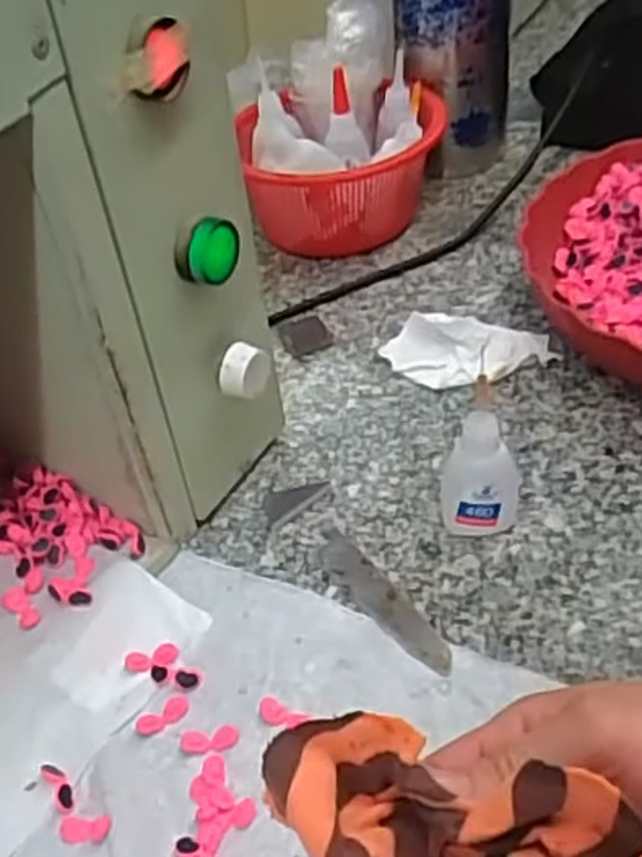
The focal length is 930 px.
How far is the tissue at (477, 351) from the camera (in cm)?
54.2
